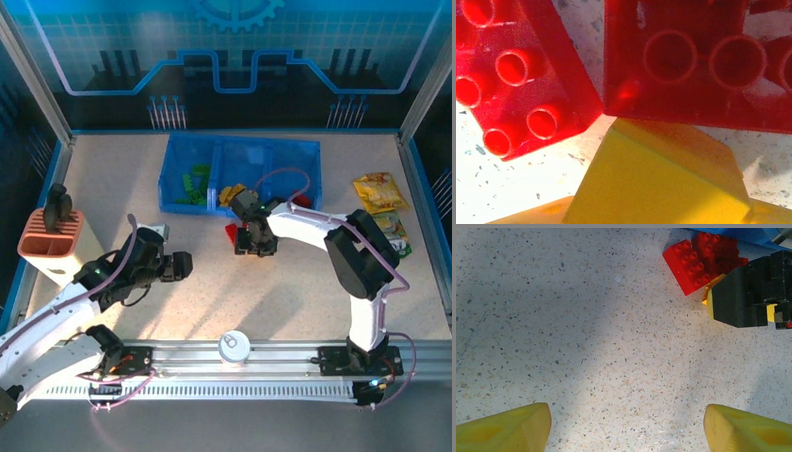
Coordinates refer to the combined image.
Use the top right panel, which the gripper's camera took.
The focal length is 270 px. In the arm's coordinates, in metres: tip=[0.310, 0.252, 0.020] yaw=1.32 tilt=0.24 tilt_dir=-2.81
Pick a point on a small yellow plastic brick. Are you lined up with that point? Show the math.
Small yellow plastic brick: pixel (656, 203)
Spot straight below the gripper: (654, 209)
Error right in the picture ~ 0.004 m
Error up in the picture ~ 0.018 m
Picture right, in the arm's axes = (cos(yaw), sin(yaw)) = (cos(1.32), sin(1.32)) = (0.248, 0.969)
Picture up, in the arm's axes = (-sin(yaw), cos(yaw)) = (-0.969, 0.248)
Move = error right * picture right + error up * picture up = 0.004 * (0.248, 0.969) + 0.018 * (-0.969, 0.248) = (-0.016, 0.008) m
Goal = tip + move = (0.310, 0.252) + (-0.016, 0.008) = (0.294, 0.260) m
Length of the move = sqrt((-0.016)**2 + 0.008**2) = 0.018 m
Lined up (within 0.02 m)? 0.018 < 0.02, so yes
